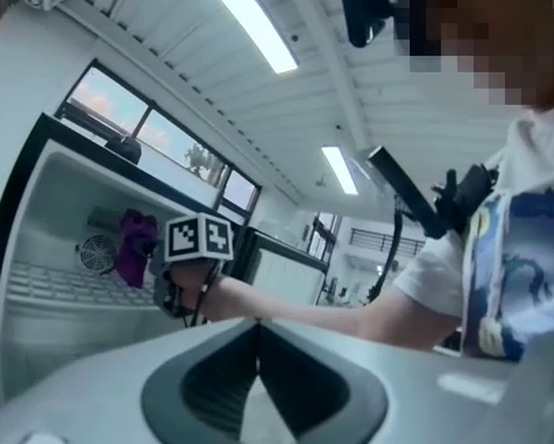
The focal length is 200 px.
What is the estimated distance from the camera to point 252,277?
406mm

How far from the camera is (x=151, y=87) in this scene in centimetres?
193.1

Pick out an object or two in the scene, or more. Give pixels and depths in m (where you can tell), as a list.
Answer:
- fridge (53,221)
- cloth (138,245): 0.313 m

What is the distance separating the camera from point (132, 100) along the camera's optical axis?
1903 millimetres

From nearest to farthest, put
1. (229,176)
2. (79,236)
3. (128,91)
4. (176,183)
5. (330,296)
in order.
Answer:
1. (79,236)
2. (128,91)
3. (176,183)
4. (229,176)
5. (330,296)

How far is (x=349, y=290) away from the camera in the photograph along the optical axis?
4097 millimetres

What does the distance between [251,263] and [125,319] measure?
36.3 cm

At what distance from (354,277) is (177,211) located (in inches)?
171.71

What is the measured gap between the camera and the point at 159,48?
155.9 cm

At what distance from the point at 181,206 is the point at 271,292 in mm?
297

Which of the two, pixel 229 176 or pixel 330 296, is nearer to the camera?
pixel 229 176

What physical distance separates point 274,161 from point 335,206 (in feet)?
5.464

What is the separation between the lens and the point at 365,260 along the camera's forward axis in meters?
4.082

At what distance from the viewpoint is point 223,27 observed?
4.254 feet

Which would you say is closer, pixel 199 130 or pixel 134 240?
pixel 134 240

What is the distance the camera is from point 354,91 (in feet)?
5.171

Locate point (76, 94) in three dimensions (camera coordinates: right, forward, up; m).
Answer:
(-2.108, 1.366, 1.387)

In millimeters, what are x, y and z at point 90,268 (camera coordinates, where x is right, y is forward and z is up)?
(-372, 311, -98)
